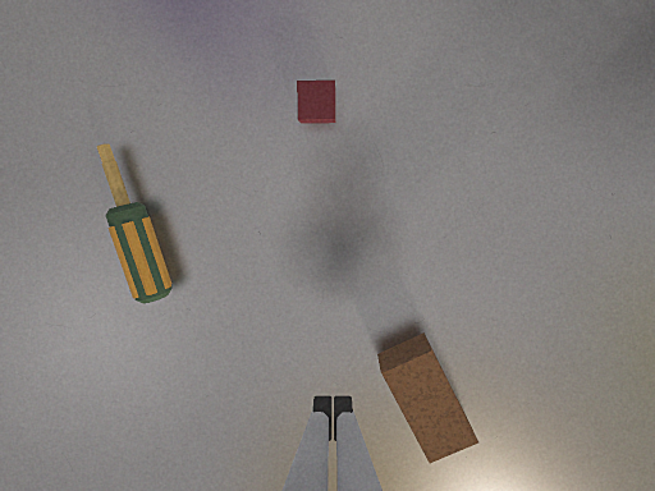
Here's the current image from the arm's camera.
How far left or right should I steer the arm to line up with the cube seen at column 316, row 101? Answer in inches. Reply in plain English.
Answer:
It's 0.3in left.
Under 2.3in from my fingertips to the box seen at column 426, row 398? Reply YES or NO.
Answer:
NO.
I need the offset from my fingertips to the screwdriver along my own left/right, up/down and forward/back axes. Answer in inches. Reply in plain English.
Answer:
4.4in left, 2.5in up and 2.6in forward.
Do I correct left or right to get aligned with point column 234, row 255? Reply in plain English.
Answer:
From what I can see, left.
